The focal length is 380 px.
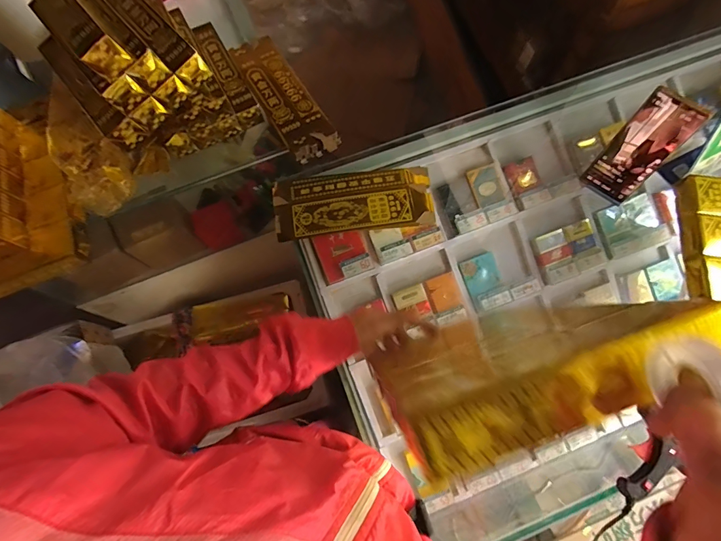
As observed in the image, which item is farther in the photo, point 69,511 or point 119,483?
point 119,483

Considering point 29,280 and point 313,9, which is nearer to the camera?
point 29,280

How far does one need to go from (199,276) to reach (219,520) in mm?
804

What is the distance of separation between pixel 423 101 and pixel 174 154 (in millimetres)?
1327

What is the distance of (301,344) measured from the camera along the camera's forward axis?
425 mm

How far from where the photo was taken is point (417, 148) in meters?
0.67

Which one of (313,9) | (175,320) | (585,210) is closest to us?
(585,210)

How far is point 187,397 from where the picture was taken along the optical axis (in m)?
0.36

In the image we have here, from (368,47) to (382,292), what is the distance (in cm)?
168.7

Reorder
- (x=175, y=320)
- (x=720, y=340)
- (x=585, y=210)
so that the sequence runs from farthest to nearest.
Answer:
1. (x=175, y=320)
2. (x=585, y=210)
3. (x=720, y=340)

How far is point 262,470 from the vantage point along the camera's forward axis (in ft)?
0.83

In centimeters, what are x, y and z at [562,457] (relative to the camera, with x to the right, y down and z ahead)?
(35.2, 32.5, 65.6)

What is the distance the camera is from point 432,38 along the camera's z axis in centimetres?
159.2

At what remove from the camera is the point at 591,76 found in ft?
2.33

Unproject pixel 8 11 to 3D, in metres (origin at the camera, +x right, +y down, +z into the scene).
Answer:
(-0.711, -0.523, 0.763)

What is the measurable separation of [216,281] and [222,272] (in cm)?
4.8

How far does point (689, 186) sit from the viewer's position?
21.82 inches

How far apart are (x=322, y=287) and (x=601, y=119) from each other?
0.59m

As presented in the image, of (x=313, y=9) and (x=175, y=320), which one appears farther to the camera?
(x=313, y=9)

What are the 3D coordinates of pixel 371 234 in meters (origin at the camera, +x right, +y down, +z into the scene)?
(0.019, -0.061, 0.637)

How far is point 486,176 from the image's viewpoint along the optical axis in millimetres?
673

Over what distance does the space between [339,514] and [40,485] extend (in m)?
0.18

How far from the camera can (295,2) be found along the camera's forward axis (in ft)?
6.36
